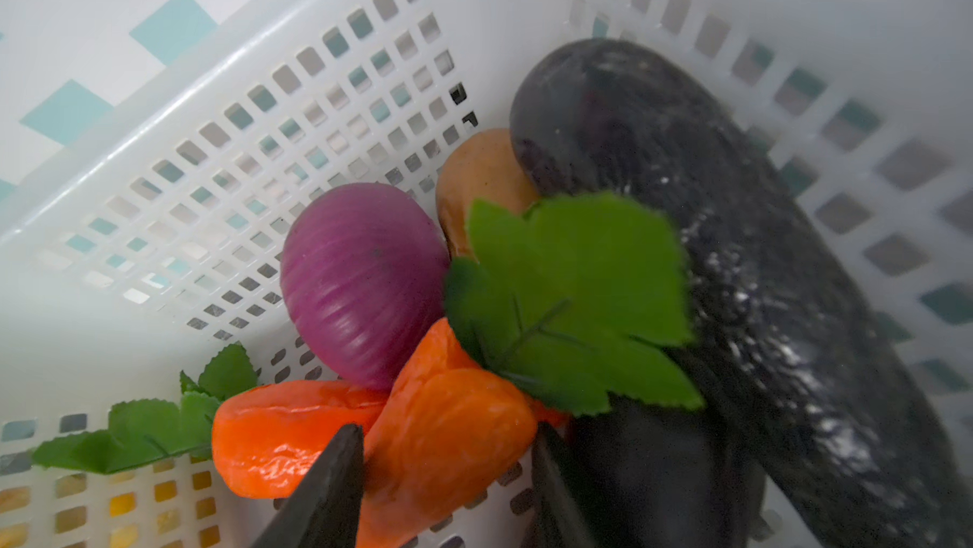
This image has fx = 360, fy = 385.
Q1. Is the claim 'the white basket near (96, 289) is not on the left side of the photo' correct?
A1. no

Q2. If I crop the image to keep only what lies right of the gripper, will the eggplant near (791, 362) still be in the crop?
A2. yes

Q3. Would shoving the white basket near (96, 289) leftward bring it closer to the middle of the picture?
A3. no

